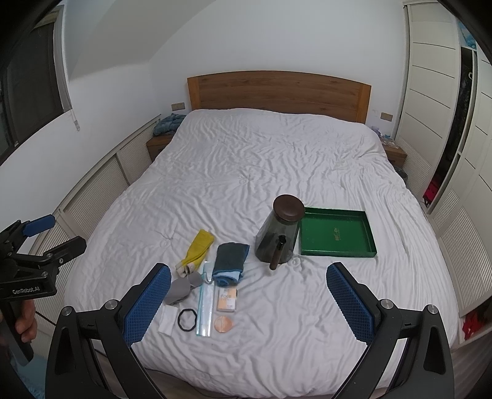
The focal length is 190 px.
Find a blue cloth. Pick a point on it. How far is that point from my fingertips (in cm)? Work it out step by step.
Where the fingertips would meet: pixel (249, 262), depth ≈ 12.9 cm
Blue cloth: pixel (231, 254), depth ≈ 63.1 cm
Ahead = object depth - fingertip depth = 63.1 - 12.9 = 50.2 cm
Right of the fingertips ≈ -5.4 cm
Down from the fingertips ≈ 11.3 cm
Straight-line distance = √(ahead² + right² + down²) = √(50.2² + (-5.4)² + 11.3²) = 51.7 cm
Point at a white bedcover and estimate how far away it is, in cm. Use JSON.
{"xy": [223, 171], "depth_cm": 113.5}
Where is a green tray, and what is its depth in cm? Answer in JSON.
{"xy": [328, 232], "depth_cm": 74.5}
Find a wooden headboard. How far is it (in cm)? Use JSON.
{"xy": [284, 92], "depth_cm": 166.3}
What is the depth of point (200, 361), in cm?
44.2
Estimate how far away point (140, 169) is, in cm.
204.1
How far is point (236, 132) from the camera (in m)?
1.45
